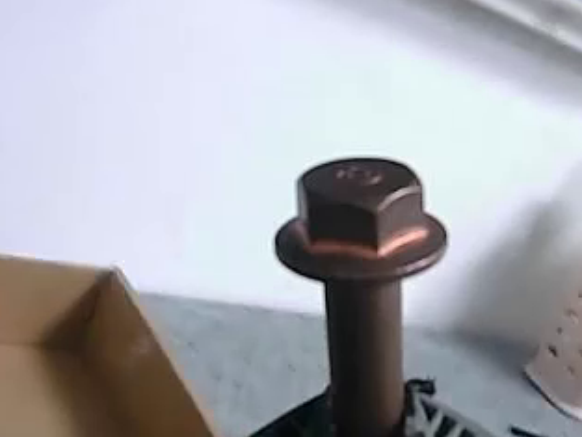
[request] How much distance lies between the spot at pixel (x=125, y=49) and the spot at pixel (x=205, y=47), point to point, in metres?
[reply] 0.043 metres
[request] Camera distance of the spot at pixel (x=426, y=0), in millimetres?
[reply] 519 millimetres
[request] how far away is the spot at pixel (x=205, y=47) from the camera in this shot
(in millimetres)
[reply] 478 millimetres
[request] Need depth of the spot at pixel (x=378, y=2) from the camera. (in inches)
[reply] 20.0 inches
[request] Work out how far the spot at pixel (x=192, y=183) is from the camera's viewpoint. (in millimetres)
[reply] 510 millimetres
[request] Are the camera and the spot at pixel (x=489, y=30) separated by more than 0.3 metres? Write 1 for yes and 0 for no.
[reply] 1
